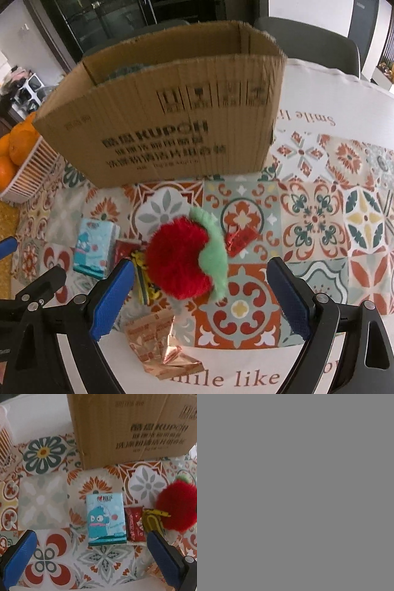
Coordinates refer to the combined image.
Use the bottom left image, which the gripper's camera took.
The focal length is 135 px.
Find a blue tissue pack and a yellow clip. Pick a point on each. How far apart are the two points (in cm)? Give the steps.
Blue tissue pack: at (106, 519), depth ≈ 17.4 cm
Yellow clip: at (154, 522), depth ≈ 17.6 cm
Offset in the image plane ≈ 7.0 cm
Depth offset = 17.6 − 17.4 = 0.2 cm
Distance = √(offset in the image plane² + depth offset²) = √(7.0² + 0.2²) = 7.0 cm
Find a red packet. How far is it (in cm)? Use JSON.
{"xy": [135, 524], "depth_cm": 18.1}
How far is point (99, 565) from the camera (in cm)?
17.9
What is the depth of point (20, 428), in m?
0.286
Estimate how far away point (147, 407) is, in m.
0.117
